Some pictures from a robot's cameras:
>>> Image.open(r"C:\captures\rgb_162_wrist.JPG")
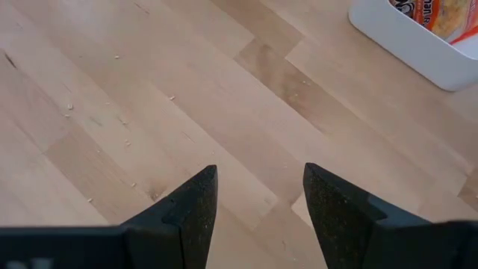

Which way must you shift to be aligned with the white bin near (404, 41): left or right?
Right.

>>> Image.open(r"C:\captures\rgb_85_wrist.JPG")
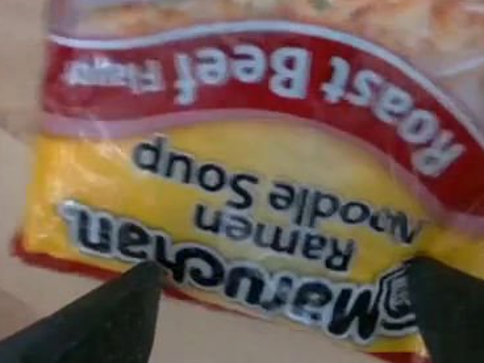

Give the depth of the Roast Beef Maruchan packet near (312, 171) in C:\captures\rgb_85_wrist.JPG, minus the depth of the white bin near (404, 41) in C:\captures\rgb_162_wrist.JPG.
-7.8 in.

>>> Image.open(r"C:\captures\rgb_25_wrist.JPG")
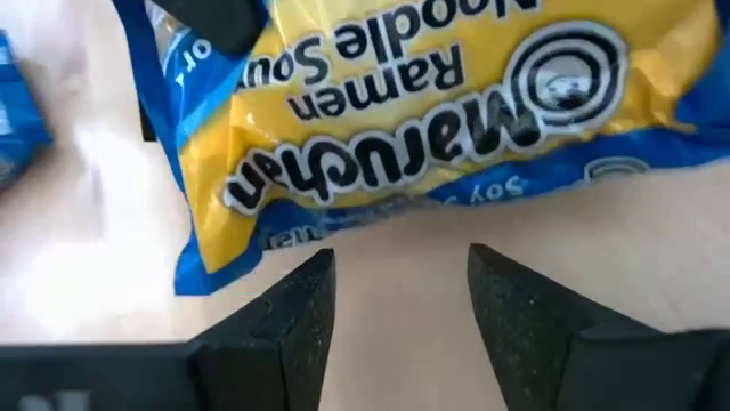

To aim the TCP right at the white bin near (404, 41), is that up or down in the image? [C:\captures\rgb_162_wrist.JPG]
Up.

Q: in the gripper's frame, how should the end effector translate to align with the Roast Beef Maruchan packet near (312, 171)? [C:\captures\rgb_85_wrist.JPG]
0.1 in right, then 1.2 in up.

